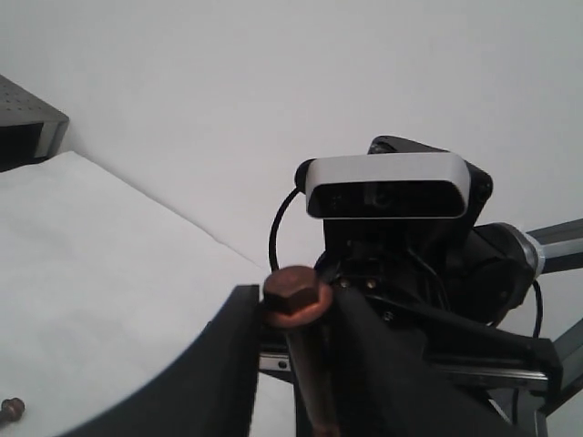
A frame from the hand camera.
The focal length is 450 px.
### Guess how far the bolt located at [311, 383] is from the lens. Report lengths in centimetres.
11.2 centimetres

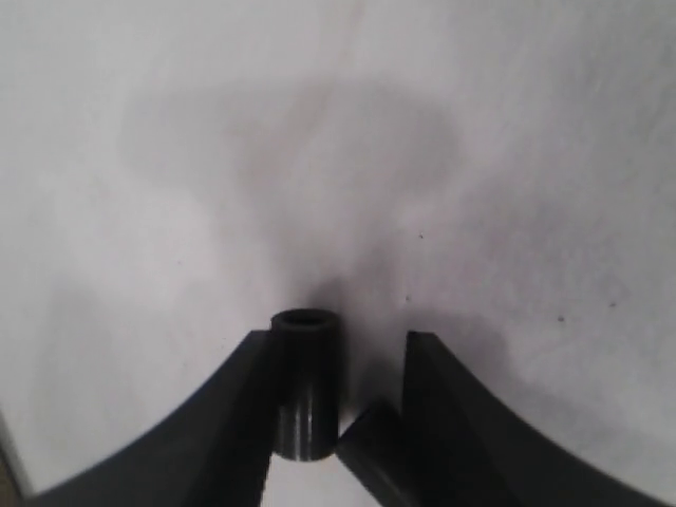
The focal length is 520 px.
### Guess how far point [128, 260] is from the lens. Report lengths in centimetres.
15.3 centimetres

